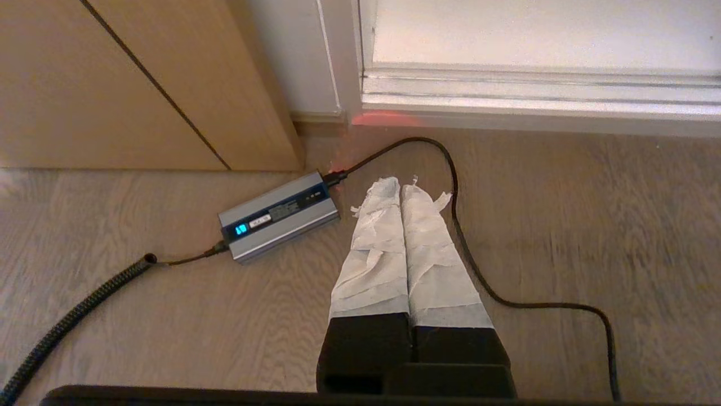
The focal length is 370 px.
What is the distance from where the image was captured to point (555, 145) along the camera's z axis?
0.771 metres

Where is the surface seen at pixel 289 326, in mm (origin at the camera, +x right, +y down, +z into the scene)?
(-131, 218, 673)

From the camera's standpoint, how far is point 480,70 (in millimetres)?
756

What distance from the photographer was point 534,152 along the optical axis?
2.518ft

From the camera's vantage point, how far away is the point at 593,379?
616 mm

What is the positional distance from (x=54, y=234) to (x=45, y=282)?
10.2cm

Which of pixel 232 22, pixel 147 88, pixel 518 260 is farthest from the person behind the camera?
pixel 518 260

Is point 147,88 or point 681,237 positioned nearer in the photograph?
point 147,88

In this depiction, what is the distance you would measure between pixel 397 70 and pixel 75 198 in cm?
74.8

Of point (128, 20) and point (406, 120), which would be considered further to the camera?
point (406, 120)

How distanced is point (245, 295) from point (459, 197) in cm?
45.7

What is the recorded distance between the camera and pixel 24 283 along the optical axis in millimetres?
734

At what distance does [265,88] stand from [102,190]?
52.6 cm

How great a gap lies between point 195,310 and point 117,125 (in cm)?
35.7

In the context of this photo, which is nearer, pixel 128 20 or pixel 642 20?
pixel 128 20

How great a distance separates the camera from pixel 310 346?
66.0cm

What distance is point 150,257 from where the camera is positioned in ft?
2.315

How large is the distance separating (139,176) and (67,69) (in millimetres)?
340

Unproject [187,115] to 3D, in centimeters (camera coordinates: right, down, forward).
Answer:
(-27.7, -14.7, 58.5)

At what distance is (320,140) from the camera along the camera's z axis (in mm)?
800

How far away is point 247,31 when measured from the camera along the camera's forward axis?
44.5 centimetres

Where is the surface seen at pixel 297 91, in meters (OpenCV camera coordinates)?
(-0.121, -0.221, 0.696)

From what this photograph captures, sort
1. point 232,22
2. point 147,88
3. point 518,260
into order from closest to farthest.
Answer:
point 232,22 < point 147,88 < point 518,260
